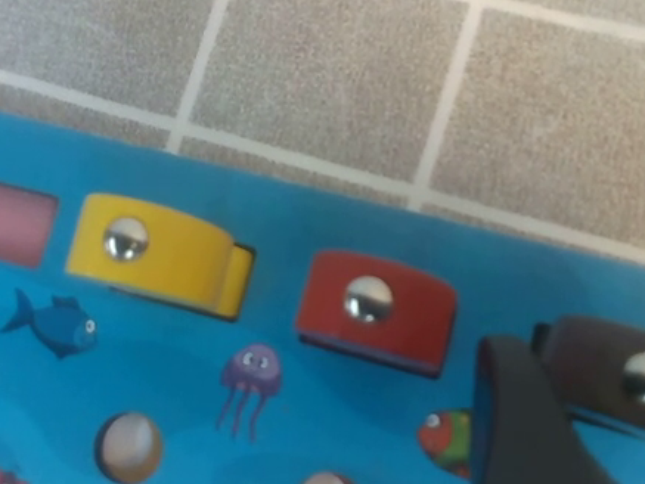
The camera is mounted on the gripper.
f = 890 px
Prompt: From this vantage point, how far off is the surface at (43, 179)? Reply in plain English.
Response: 167 millimeters.

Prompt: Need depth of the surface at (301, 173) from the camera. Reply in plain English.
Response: The camera is 167 millimeters from the surface at (301, 173).

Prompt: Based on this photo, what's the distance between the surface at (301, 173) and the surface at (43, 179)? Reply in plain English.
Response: The distance is about 48 millimeters.

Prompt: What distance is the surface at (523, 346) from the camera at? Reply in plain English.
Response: It's about 112 millimeters away.

